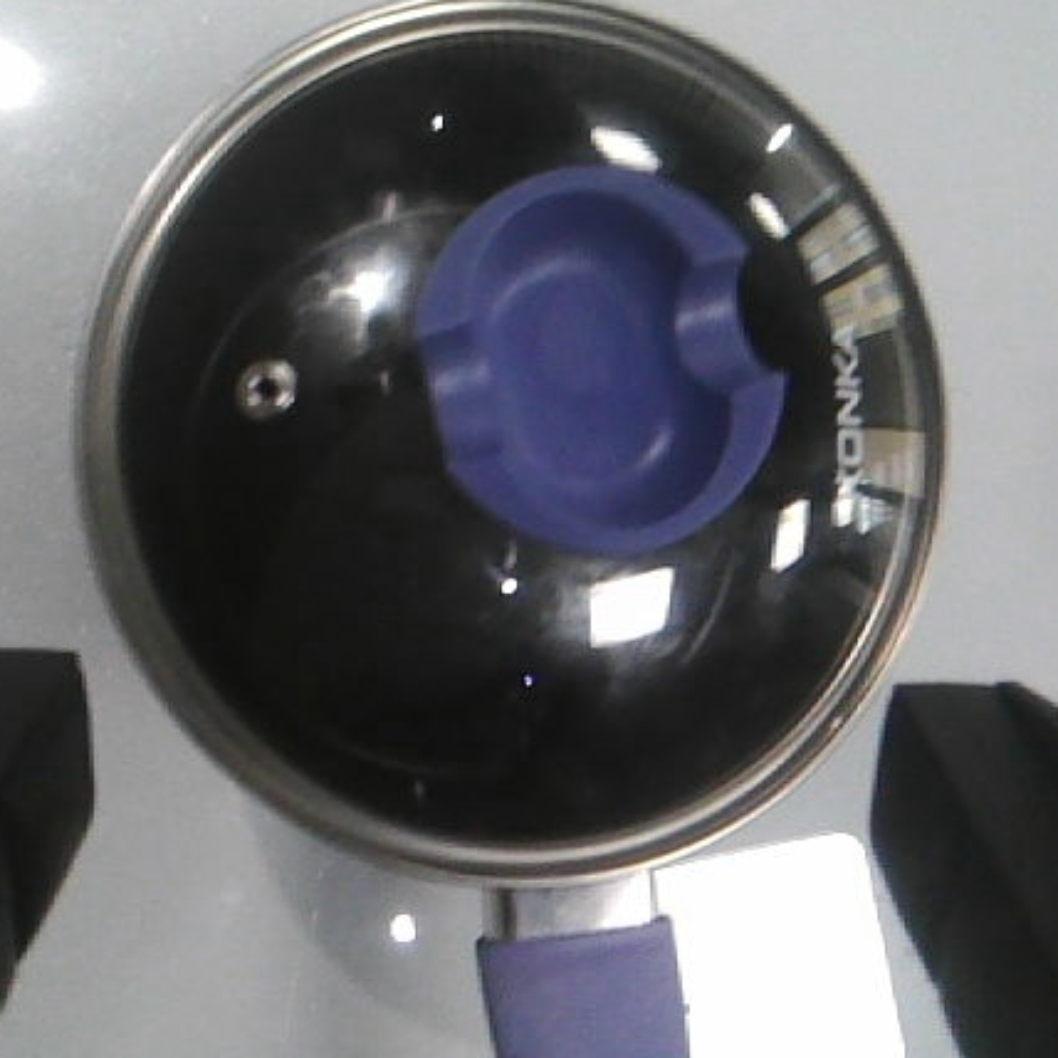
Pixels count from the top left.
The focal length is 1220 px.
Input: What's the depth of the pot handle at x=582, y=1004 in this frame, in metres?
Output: 0.228 metres
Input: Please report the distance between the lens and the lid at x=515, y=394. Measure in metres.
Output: 0.187 metres
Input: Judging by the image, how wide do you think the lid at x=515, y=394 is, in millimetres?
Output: 167 millimetres
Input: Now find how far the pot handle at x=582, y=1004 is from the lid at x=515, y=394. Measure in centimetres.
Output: 11.9 centimetres
